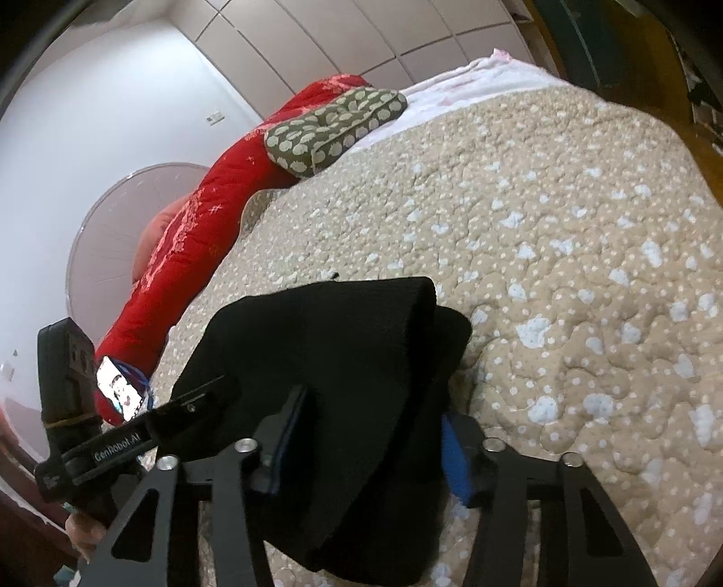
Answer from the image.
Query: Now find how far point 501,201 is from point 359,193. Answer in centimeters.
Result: 20.7 cm
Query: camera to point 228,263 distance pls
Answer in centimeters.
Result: 55.1 cm
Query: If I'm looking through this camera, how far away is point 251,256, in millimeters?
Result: 478 mm
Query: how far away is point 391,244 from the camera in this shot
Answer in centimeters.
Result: 23.7 cm
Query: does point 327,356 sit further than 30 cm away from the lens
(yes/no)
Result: no
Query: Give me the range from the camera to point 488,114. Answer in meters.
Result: 0.299 m
